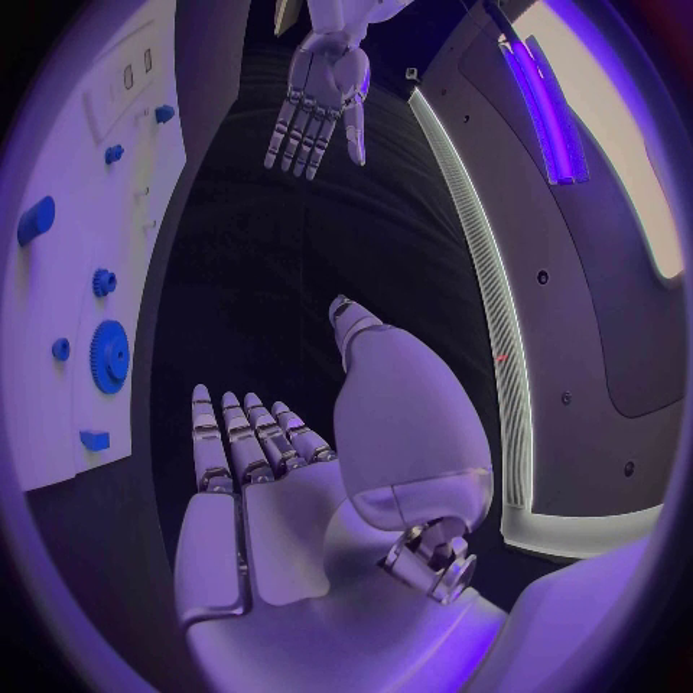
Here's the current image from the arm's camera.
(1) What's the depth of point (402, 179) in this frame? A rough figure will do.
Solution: About 107 cm
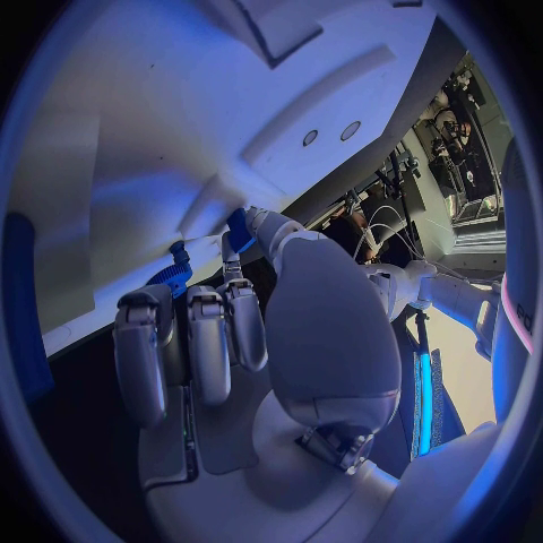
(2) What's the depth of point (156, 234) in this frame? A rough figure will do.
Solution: About 9 cm
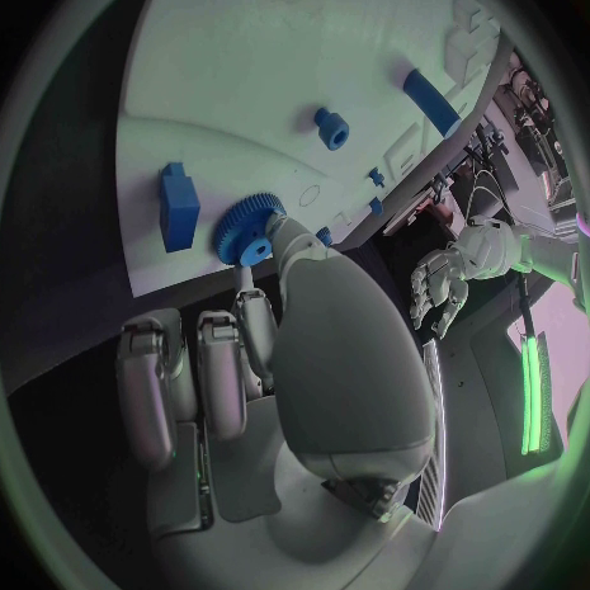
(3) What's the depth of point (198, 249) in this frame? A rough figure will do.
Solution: About 12 cm
